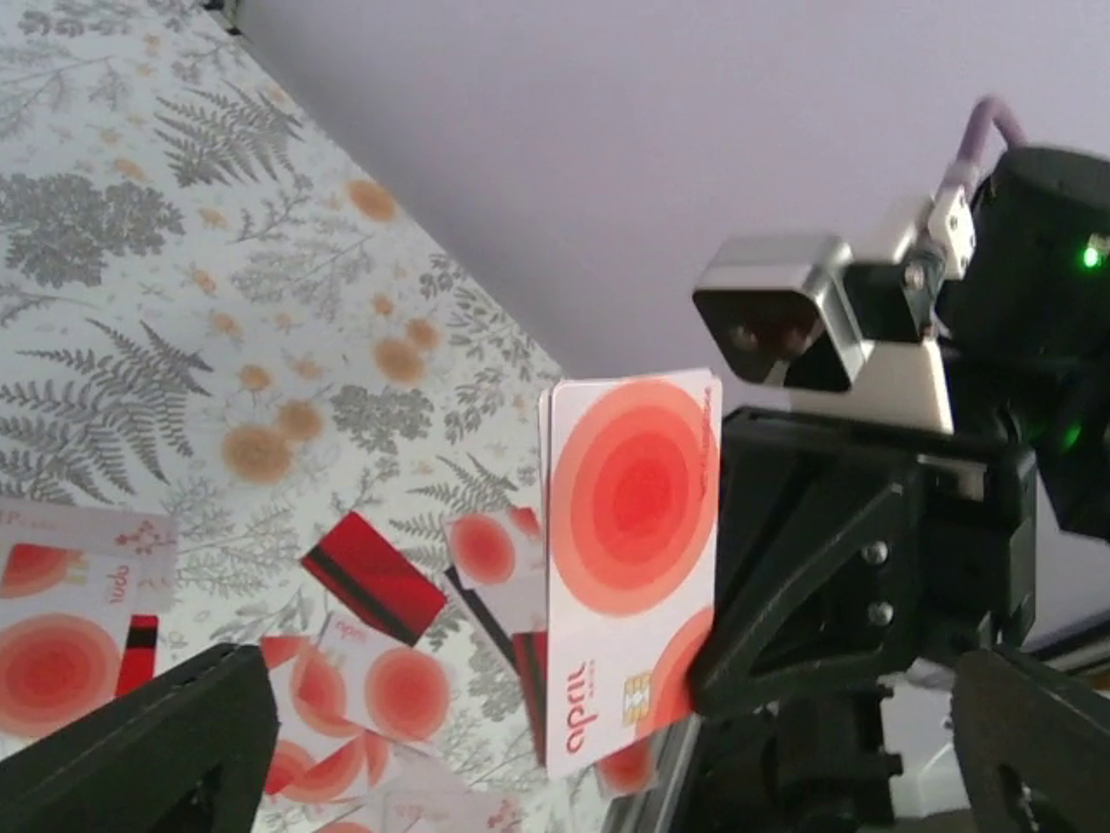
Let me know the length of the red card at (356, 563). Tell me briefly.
I'd put the red card at (356, 563) at 3.3 inches.
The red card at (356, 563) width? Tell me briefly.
Looks like 1.9 inches.
